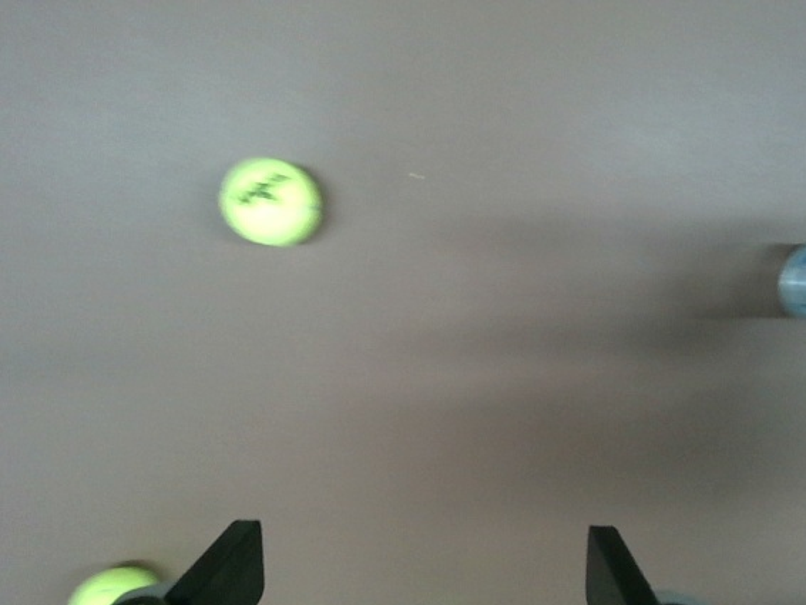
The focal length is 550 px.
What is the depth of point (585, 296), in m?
0.544
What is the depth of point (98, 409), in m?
0.509
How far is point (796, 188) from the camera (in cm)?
54.2
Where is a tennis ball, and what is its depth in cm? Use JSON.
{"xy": [271, 202], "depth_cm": 42.1}
